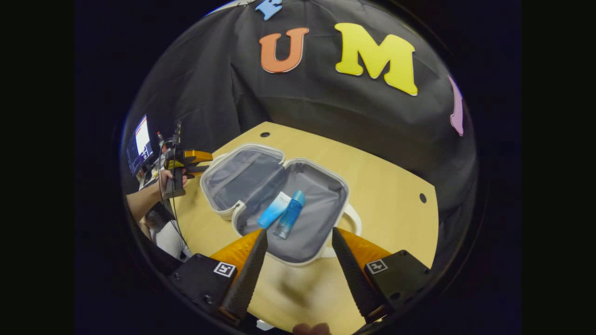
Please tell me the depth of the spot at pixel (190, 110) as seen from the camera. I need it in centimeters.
73.9
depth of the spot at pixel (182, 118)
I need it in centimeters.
75.0
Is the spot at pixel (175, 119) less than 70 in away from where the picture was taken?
Yes
